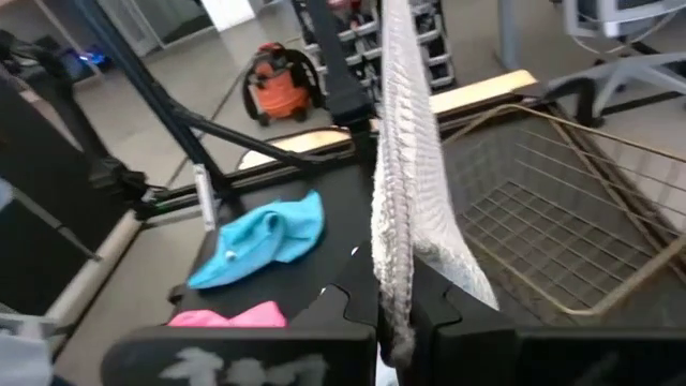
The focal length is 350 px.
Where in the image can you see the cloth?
[402, 183]

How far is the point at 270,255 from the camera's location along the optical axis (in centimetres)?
61.0

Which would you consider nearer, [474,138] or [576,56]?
[474,138]

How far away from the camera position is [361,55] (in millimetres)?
2235

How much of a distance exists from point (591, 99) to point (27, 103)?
117.49 inches

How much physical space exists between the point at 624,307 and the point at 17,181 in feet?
9.42

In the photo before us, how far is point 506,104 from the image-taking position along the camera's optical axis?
2.295 feet

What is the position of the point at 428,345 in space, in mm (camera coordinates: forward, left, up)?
(62, -15, -27)

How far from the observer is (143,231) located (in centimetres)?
261.0

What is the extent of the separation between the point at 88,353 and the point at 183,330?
7.912 feet

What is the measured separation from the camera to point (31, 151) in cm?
218.6

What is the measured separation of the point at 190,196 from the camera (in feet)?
2.88

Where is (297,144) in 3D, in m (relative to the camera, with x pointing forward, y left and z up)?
(0.888, 0.118, 0.130)

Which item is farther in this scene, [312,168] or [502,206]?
[312,168]

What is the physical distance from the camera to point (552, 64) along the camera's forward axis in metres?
2.26

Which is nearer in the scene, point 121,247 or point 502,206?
point 502,206

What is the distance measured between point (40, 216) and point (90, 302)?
63.3cm

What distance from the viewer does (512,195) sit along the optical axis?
1.805 feet
